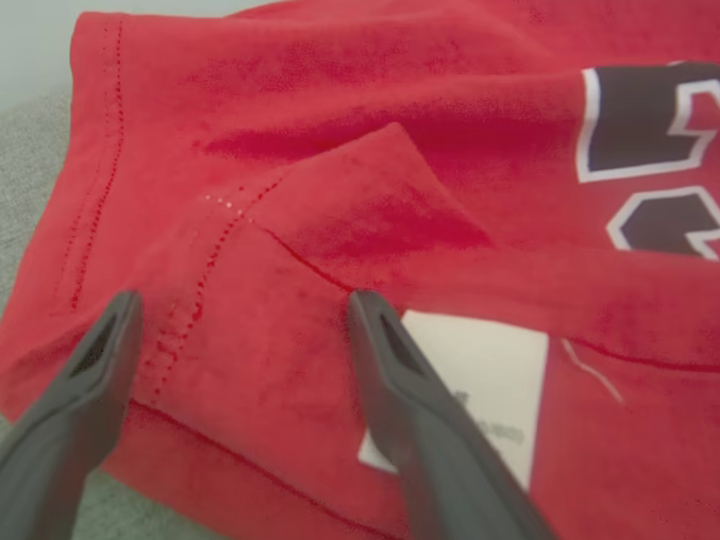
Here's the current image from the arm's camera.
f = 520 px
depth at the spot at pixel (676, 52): 15.7 cm.
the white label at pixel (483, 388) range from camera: 10.4 cm.
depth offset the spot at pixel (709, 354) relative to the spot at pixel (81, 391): 3.9 cm.
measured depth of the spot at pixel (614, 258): 12.1 cm.
